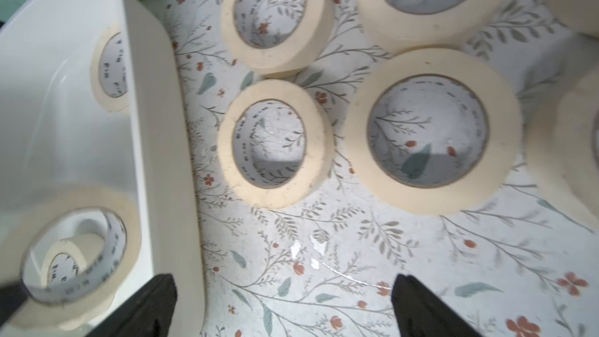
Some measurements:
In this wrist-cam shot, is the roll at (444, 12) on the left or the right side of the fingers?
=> Right.
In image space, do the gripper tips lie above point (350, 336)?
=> Yes.
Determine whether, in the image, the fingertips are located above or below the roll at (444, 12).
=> Below.
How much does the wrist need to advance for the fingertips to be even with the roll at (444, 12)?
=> 0.145 m.
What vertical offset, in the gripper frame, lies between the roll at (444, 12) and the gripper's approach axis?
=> 0.093 m up.
